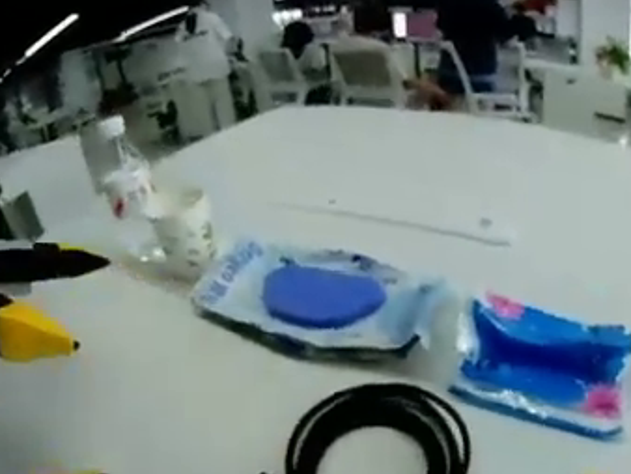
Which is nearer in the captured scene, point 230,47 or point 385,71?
point 385,71

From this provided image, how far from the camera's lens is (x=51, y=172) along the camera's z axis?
1.745 meters

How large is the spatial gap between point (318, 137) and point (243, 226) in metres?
0.380

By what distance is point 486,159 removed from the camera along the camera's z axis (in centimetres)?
61.3

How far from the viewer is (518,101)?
7.740ft

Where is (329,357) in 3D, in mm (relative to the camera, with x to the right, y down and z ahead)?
(10, 89, 284)

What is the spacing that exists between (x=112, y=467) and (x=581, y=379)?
336 millimetres

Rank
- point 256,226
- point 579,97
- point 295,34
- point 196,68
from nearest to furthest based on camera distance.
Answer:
point 256,226
point 579,97
point 295,34
point 196,68

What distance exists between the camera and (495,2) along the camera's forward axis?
76.80 inches

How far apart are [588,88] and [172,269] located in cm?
300.6

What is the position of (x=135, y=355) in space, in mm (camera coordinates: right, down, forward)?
(-160, 99, 312)

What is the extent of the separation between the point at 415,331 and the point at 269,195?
0.363m

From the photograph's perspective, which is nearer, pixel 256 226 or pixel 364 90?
pixel 256 226

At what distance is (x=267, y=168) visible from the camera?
67.4cm

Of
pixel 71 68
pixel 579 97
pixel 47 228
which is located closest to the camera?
pixel 47 228

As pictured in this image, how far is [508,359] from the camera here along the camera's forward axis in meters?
0.241

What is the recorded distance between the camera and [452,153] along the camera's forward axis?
646mm

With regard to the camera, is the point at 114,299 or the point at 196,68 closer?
the point at 114,299

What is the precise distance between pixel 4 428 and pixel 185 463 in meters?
0.205

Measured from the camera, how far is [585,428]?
0.626 feet

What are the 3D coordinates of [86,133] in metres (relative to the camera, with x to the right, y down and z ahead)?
(-3.159, -1.581, 4.764)

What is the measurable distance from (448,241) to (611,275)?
0.599ft

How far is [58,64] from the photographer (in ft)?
14.208
